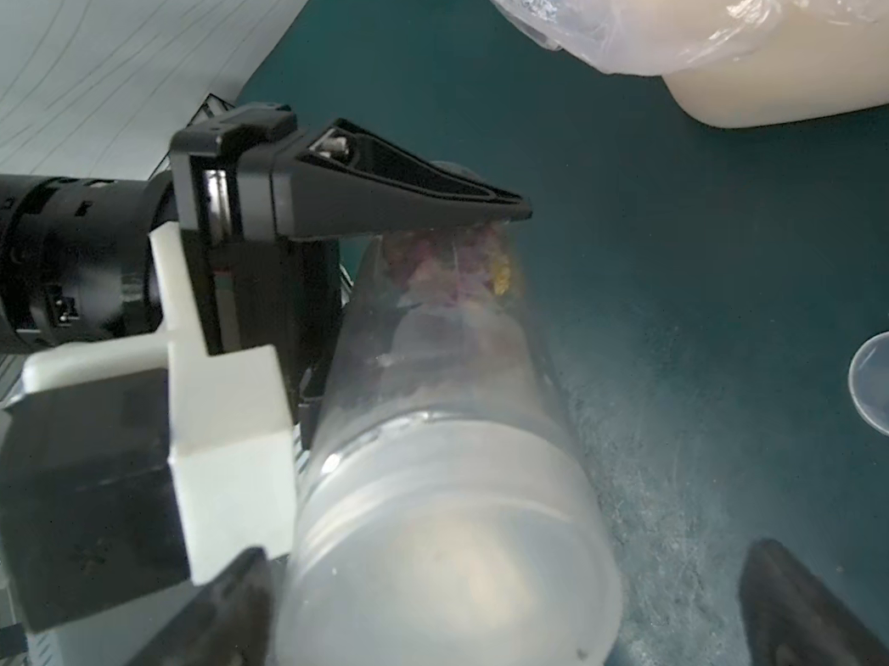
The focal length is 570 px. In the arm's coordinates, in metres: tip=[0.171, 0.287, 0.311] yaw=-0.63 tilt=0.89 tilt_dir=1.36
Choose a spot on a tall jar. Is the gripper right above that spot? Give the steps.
Tall jar: pixel (443, 394)
Where the gripper would land: (507, 579)
Offset right in the image ≈ -0.008 m
Offset up in the image ≈ 0.028 m
Image right, in the arm's axes = (cos(yaw), sin(yaw)) = (cos(-0.63), sin(-0.63)) = (0.808, -0.589)
Image up, in the arm's axes = (-sin(yaw), cos(yaw)) = (0.589, 0.808)
Move = offset right * image right + offset up * image up = -0.008 * (0.808, -0.589) + 0.028 * (0.589, 0.808) = (0.010, 0.027) m
Goal = tip + move = (0.171, 0.287) + (0.010, 0.027) = (0.181, 0.314) m
Distance to move = sqrt(0.010^2 + 0.027^2) = 0.029 m
Lined up (within 0.02 m)? 0.029 >= 0.02, so no
